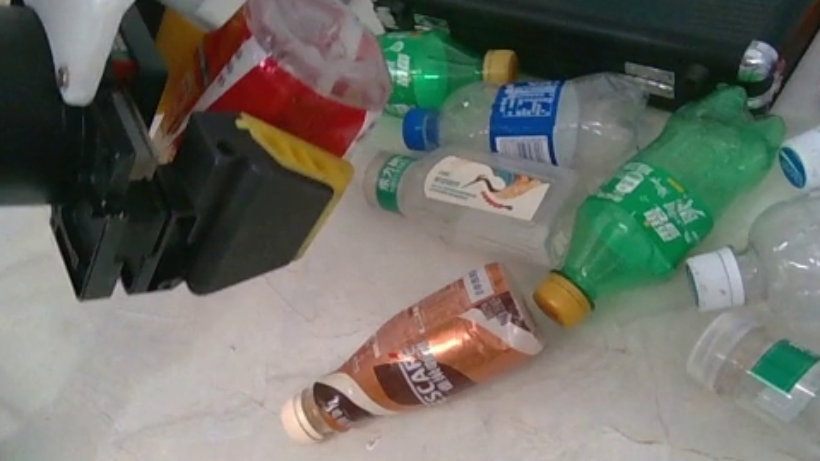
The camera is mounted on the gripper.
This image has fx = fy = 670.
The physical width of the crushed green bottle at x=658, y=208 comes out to 6 centimetres.
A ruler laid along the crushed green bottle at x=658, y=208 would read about 15 centimetres.
